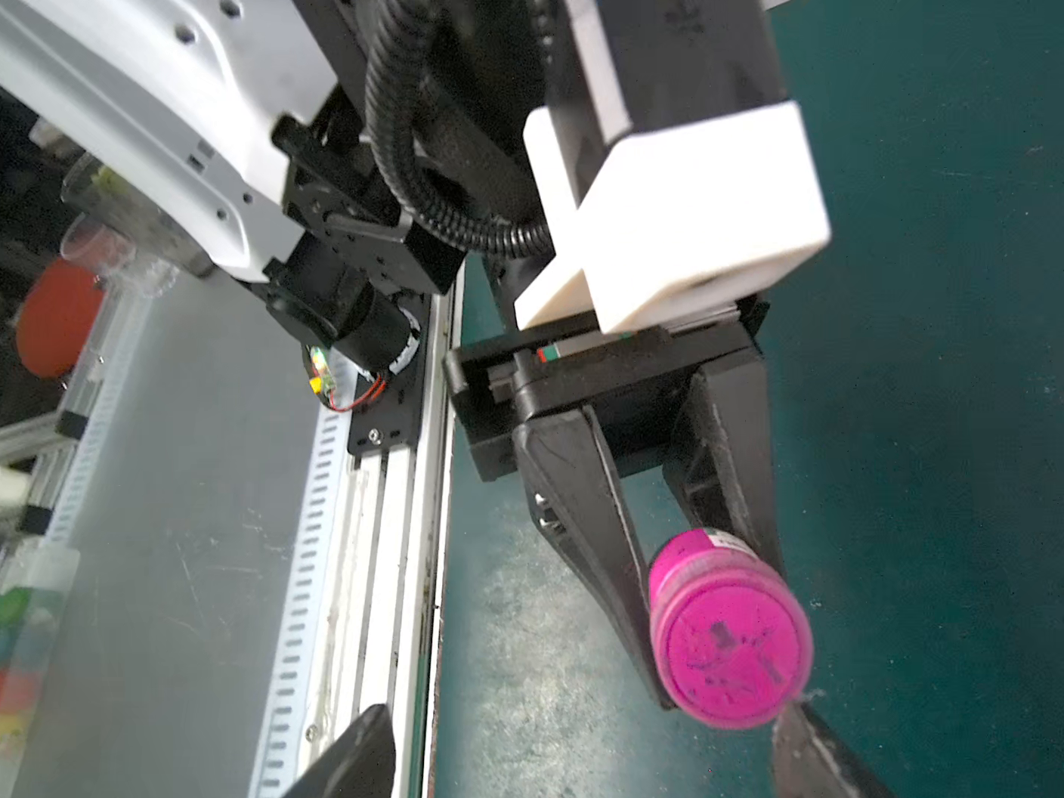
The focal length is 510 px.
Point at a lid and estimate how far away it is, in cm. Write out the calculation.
Pixel: (730, 651)
Edges: (669, 692), (798, 606)
Apparent size = √((798 − 669)² + (692 − 606)²) = 155 px
Real size ≈ 3.2 cm
Depth = focal length × real size ÷ apparent size = 510 × 3.2 ÷ 155 = 10.5 cm
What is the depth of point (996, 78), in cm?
39.2
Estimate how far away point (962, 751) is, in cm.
25.4
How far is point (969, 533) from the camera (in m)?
0.288
